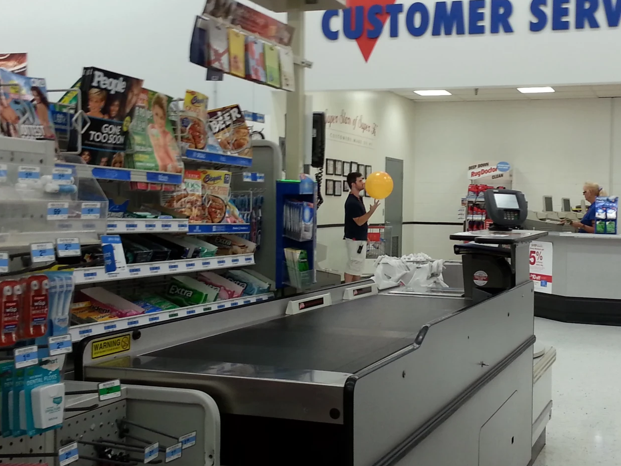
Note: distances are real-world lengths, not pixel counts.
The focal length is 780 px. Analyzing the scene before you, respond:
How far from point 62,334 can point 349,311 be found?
1.75 meters

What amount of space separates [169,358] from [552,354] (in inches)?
121

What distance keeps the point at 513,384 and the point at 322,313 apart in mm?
1035

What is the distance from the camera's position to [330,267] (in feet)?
35.1

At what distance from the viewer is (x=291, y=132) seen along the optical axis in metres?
3.73

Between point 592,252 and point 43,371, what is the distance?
7.93 meters

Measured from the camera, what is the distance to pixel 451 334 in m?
2.64

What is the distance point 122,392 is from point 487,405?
1.65 metres

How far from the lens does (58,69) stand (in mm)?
9703

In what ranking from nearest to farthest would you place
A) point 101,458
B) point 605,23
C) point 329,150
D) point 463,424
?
point 101,458 → point 463,424 → point 605,23 → point 329,150

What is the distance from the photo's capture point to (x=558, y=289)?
29.2 ft

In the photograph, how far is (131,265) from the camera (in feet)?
9.79

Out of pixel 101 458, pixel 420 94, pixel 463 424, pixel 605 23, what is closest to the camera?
pixel 101 458

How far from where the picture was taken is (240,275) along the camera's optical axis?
364 centimetres

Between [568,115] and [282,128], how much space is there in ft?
19.0

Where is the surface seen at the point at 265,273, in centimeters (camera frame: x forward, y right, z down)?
(371, -21, 19)

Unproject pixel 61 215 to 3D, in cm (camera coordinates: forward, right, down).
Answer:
(193, -59, -4)

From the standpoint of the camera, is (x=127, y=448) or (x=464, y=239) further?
(x=464, y=239)

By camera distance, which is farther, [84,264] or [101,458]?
[84,264]

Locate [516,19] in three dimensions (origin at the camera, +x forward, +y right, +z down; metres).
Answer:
(7.44, 2.01, -2.09)

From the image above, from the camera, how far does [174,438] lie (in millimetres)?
2019

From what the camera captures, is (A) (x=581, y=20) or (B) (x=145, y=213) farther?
(A) (x=581, y=20)

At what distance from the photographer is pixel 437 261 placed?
15.5 ft
